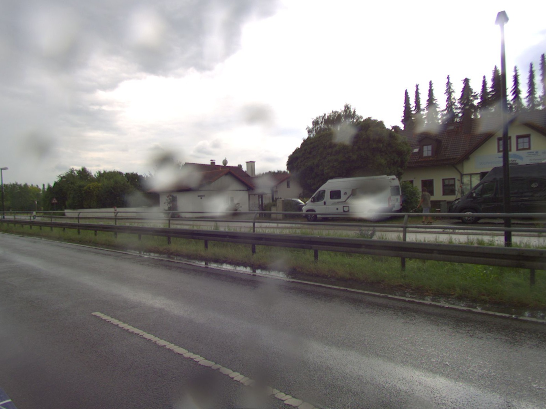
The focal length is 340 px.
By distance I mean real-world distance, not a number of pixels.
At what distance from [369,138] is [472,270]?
17.7 meters

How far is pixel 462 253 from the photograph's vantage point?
19.9 feet

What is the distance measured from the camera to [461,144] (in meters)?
30.4

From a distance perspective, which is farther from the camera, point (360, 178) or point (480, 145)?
point (480, 145)

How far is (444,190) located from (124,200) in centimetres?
3228

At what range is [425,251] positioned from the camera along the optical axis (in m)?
6.41

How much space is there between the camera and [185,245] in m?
12.2

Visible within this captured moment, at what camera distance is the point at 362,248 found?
7108 millimetres

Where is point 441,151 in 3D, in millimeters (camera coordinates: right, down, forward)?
(14490, -4500, 30730)

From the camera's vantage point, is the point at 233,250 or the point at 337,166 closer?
the point at 233,250

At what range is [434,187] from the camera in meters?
37.4

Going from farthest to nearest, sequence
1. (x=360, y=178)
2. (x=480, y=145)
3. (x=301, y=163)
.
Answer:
1. (x=480, y=145)
2. (x=301, y=163)
3. (x=360, y=178)

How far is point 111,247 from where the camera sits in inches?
491

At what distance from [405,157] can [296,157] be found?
7.78 m

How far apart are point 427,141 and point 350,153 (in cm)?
1140

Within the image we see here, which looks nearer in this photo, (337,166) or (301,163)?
(337,166)

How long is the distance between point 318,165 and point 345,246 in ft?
59.0

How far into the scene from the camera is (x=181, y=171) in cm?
4123

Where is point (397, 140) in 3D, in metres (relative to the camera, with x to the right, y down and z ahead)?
(8.65, -4.38, 24.57)

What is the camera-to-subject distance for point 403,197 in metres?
21.2

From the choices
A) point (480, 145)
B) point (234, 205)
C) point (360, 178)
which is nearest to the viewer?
point (360, 178)

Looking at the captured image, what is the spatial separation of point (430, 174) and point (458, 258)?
26.9 meters

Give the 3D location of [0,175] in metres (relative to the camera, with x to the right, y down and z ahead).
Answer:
(-25.37, -2.65, 29.88)
